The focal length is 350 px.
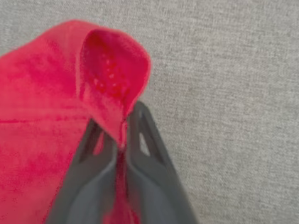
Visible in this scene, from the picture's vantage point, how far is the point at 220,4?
0.187 m

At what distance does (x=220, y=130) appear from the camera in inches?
7.02

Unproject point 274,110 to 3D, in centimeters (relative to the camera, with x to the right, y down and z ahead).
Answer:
(6.0, -0.1, 17.9)

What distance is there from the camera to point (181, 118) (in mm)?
179

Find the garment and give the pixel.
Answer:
[109,72]

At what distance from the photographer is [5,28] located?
18.7 cm

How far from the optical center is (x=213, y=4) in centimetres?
18.6

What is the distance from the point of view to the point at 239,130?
7.02 inches

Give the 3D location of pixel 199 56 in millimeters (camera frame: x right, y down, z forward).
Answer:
(25, -29, 183)

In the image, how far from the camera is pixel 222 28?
185 millimetres

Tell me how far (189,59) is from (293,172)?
0.238 feet

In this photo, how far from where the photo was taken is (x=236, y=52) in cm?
18.3
